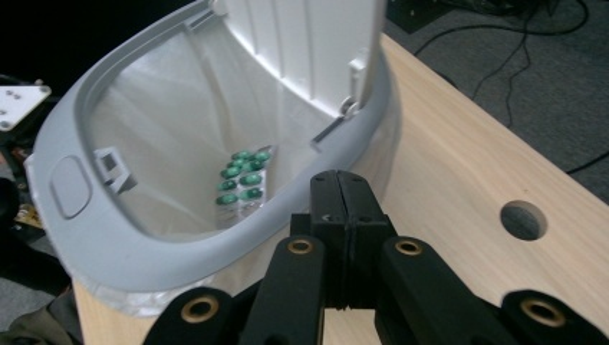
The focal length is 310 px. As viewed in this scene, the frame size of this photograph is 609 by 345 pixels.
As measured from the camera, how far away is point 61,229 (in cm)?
16.1

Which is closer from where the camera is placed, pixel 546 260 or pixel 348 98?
pixel 348 98

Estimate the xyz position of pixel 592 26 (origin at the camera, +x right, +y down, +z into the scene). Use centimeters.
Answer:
(116.3, -58.7, 125.6)

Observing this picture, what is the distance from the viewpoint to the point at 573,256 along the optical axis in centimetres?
33.3

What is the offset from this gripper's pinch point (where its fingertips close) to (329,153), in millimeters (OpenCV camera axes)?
(4, -16, 40)

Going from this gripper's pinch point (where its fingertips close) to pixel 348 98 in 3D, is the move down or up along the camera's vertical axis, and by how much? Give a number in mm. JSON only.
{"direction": "up", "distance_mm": 45}

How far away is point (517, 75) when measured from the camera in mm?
1208

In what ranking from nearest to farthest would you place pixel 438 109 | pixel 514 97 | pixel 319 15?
pixel 319 15
pixel 438 109
pixel 514 97

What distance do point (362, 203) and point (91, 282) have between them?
144 mm

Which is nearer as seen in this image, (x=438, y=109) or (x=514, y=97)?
(x=438, y=109)

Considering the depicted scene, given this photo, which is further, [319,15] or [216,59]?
[216,59]

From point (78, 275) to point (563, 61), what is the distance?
1610 mm

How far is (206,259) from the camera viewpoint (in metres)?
0.14

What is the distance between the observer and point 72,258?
15.3 cm

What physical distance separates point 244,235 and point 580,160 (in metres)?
1.28

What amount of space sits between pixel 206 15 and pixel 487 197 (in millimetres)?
361

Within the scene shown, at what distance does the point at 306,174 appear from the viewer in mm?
148

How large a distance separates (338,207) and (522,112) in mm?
1328

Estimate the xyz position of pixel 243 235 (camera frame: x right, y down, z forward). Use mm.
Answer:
(-28, 29, 143)

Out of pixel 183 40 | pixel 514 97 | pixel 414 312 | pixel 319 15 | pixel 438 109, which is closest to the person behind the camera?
pixel 414 312

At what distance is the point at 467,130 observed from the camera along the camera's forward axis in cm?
42.2

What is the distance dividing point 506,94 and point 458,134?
97.1 cm

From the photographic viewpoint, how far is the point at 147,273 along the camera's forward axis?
0.14m

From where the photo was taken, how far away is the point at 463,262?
0.35m

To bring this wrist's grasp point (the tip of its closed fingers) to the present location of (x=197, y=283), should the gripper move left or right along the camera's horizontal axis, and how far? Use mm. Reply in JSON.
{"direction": "left", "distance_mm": 57}

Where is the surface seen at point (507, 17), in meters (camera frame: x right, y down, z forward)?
(0.887, -0.671, 1.348)

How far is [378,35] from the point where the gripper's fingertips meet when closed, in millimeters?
64
